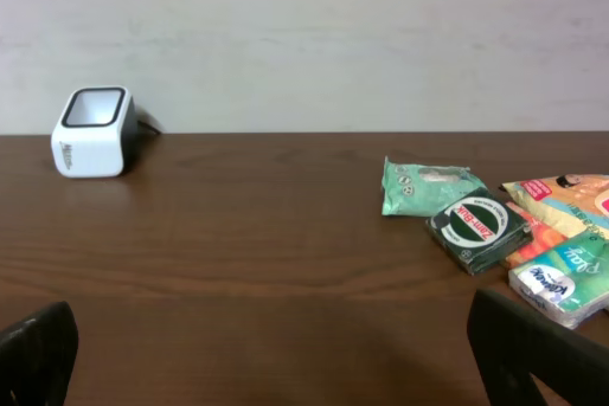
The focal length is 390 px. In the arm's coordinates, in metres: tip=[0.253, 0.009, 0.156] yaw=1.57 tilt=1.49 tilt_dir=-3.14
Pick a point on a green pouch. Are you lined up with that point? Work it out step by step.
Green pouch: pixel (422, 187)
Spot straight below the gripper: below the picture
Offset right in the picture ≈ 0.163 m
Offset up in the picture ≈ 0.295 m
Picture right, in the arm's axes = (cos(yaw), sin(yaw)) = (cos(1.57), sin(1.57)) = (0.001, 1.000)
Picture up, in the arm's axes = (-sin(yaw), cos(yaw)) = (-1.000, 0.001)
Move = offset right × picture right + offset up × picture up = 0.163 × (0.001, 1.000) + 0.295 × (-1.000, 0.001) = (-0.295, 0.163) m
New position = tip + move = (0.253, 0.009) + (-0.295, 0.163) = (-0.042, 0.172) m
Distance to move = √((-0.295)² + 0.163²) = 0.337 m
Lined up (within 0.02 m)? 0.337 ≥ 0.02, so no
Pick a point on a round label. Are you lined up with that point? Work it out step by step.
Round label: pixel (476, 226)
Spot straight below the gripper: below the picture
Offset right in the picture ≈ 0.189 m
Offset up in the picture ≈ 0.225 m
Picture right, in the arm's axes = (cos(yaw), sin(yaw)) = (cos(1.57), sin(1.57)) = (0.001, 1.000)
Picture up, in the arm's axes = (-sin(yaw), cos(yaw)) = (-1.000, 0.001)
Move = offset right × picture right + offset up × picture up = 0.189 × (0.001, 1.000) + 0.225 × (-1.000, 0.001) = (-0.225, 0.189) m
New position = tip + move = (0.253, 0.009) + (-0.225, 0.189) = (0.028, 0.198) m
Distance to move = √((-0.225)² + 0.189²) = 0.294 m
Lined up (within 0.02 m)? 0.294 ≥ 0.02, so no
